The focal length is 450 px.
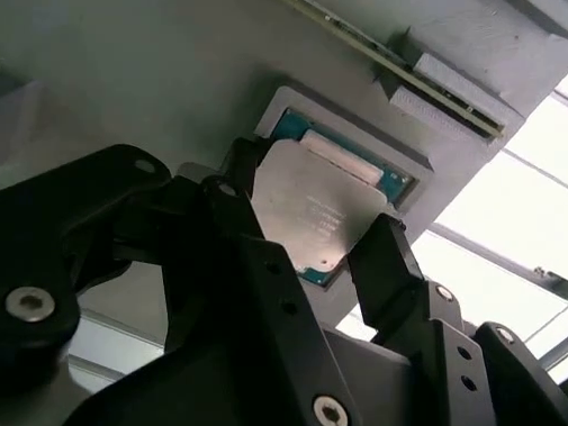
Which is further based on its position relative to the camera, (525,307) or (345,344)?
(525,307)

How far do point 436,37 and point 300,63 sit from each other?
4.1cm

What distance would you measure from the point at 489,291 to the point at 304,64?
4.96 inches

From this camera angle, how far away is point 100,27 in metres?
0.135

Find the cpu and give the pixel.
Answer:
(313, 211)

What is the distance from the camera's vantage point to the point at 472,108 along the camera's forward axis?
12.1cm

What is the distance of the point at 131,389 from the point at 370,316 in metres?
0.085

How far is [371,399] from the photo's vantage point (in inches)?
3.09

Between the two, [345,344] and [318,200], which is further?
[318,200]

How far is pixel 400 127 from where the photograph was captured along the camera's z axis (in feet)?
0.478

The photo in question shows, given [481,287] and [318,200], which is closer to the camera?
[318,200]

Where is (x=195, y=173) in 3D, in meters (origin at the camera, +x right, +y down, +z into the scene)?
(-0.025, -0.011, 0.126)

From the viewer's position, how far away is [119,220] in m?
0.101

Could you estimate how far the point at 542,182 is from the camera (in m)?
0.163

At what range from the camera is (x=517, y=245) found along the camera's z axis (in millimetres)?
178

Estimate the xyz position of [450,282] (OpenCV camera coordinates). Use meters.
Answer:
(0.071, 0.030, 0.189)

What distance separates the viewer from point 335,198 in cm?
14.7

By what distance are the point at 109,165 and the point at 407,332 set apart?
8.2 cm
